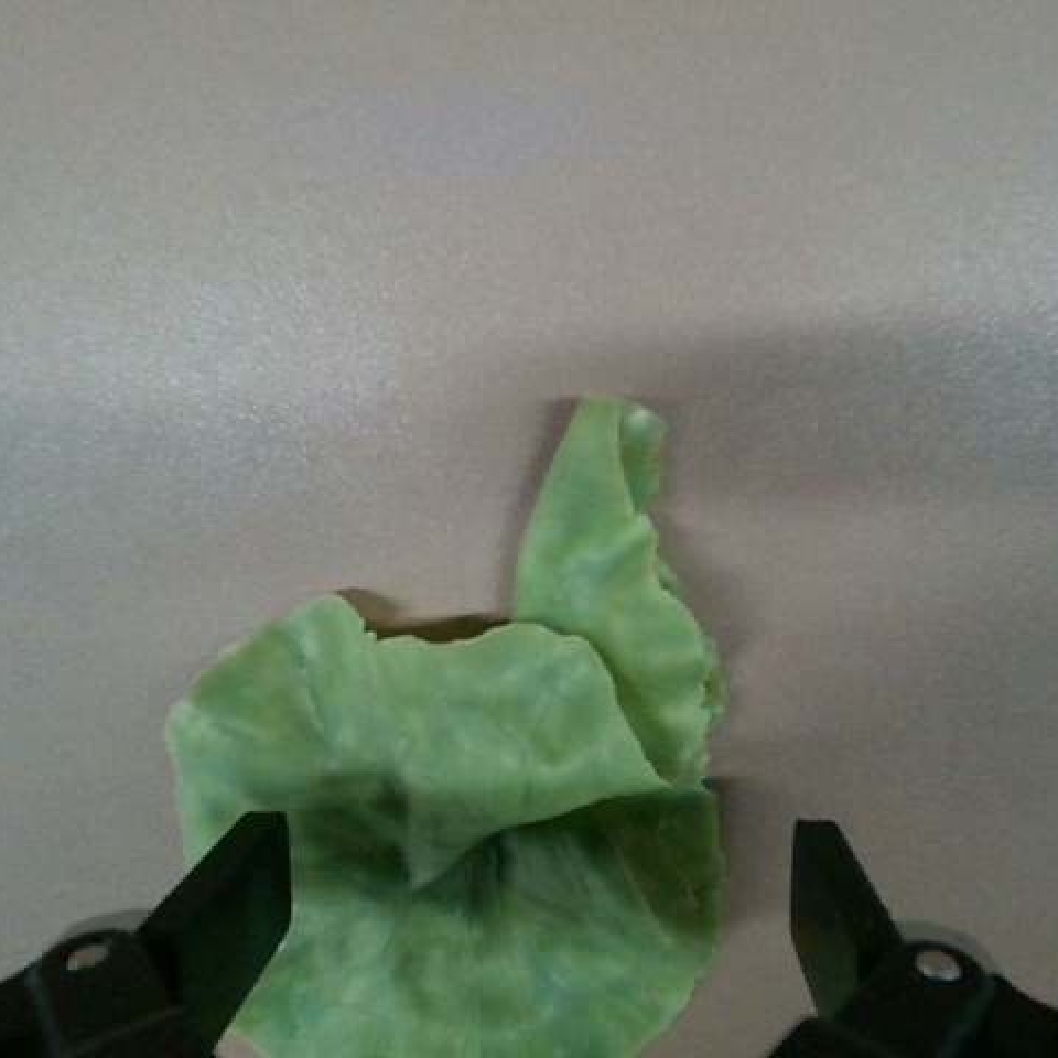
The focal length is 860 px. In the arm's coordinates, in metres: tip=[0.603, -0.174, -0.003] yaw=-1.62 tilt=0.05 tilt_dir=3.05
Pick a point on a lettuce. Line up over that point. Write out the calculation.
Lettuce: pixel (468, 851)
Going straight down, the gripper lands at: (541, 861)
Error right in the image ≈ -0.013 m
Error up in the image ≈ 0.003 m
Image right, in the arm's axes = (cos(yaw), sin(yaw)) = (cos(-1.62), sin(-1.62)) = (-0.049, -0.999)
Image up, in the arm's axes = (-sin(yaw), cos(yaw)) = (0.999, -0.049)
Move = error right × image right + error up × image up = -0.013 × (-0.049, -0.999) + 0.003 × (0.999, -0.049) = (0.004, 0.013) m
Target = tip + move = (0.603, -0.174) + (0.004, 0.013) = (0.607, -0.161) m
Length of the move = √(0.004² + 0.013²) = 0.014 m
Lined up to begin with (within 0.02 m)? 0.014 < 0.02, so yes
